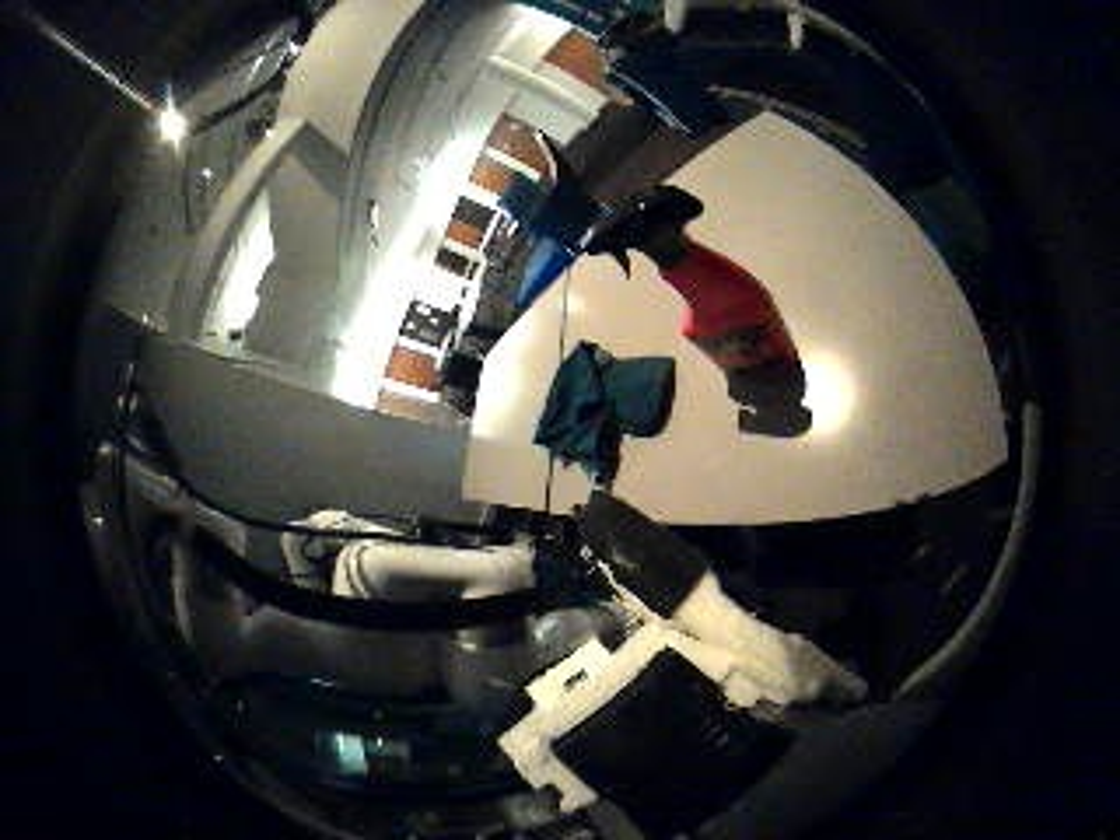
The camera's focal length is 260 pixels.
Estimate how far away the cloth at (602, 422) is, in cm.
50.2
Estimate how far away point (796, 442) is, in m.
0.238
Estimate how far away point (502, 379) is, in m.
1.220
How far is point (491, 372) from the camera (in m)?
1.427
